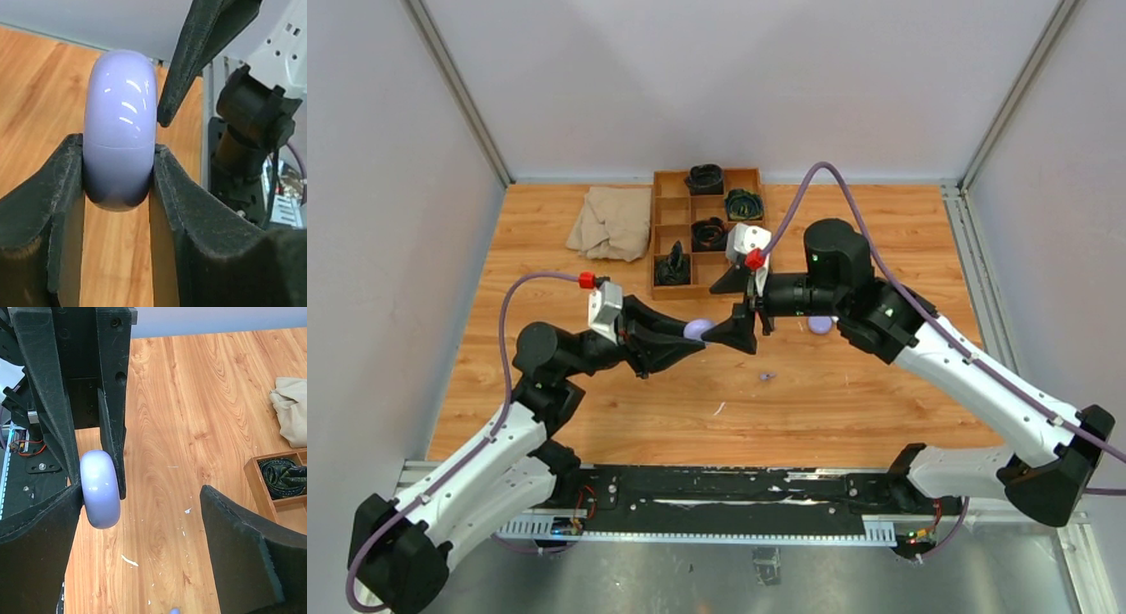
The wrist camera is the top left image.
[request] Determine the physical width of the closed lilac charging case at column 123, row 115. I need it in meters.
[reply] 0.019 m
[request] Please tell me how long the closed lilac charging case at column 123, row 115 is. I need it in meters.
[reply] 0.047 m
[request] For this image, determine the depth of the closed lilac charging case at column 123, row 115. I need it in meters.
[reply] 0.119 m
